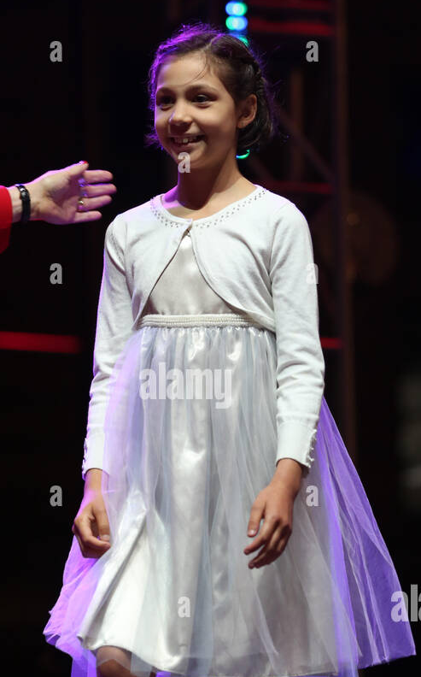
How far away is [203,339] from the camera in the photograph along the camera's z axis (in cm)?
485

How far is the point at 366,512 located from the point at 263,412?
0.29 metres

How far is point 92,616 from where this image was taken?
4.55 meters

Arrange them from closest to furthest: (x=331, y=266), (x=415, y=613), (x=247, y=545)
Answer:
1. (x=247, y=545)
2. (x=331, y=266)
3. (x=415, y=613)

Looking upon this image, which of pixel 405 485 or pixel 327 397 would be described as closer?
pixel 327 397

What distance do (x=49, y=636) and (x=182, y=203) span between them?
829 millimetres

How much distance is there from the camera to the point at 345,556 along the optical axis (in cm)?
495

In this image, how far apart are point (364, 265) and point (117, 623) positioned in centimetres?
1432

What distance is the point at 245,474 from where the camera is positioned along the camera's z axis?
15.6 ft

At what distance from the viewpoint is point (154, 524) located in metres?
4.75

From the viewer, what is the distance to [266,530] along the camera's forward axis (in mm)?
4451

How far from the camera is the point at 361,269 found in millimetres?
18842

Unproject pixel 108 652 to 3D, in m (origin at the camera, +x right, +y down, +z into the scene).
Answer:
(-0.16, 0.48, 4.51)

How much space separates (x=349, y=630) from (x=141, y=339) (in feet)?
2.00

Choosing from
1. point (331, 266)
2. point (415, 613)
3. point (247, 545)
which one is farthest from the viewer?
point (415, 613)

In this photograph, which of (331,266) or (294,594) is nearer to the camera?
(294,594)

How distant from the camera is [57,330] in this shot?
1713 cm

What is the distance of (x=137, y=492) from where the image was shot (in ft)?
15.8

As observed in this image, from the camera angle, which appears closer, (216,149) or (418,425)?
(216,149)

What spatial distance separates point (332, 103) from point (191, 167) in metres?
5.27

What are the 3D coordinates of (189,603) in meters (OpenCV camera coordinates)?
(-0.03, 0.41, 4.60)

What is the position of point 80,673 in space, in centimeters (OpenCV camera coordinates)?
(-22, 56, 496)

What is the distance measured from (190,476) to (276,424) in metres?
0.21
